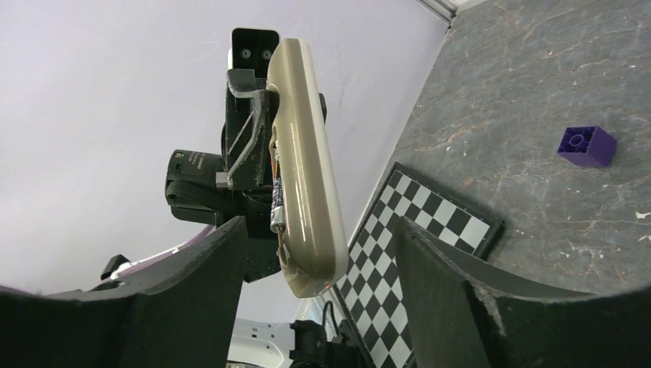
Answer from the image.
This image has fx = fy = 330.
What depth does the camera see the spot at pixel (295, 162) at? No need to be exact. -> 0.14 meters
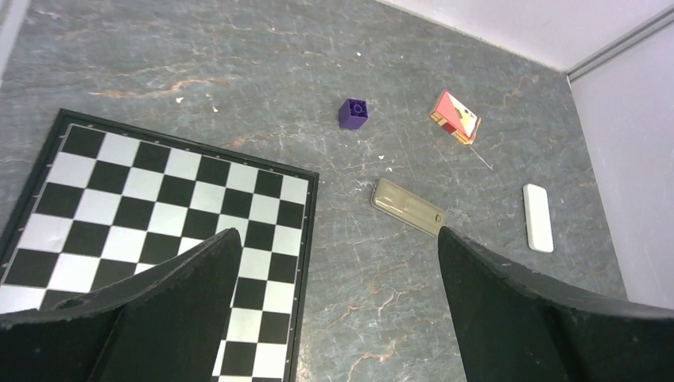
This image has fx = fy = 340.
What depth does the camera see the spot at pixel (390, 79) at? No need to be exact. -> 0.64 meters
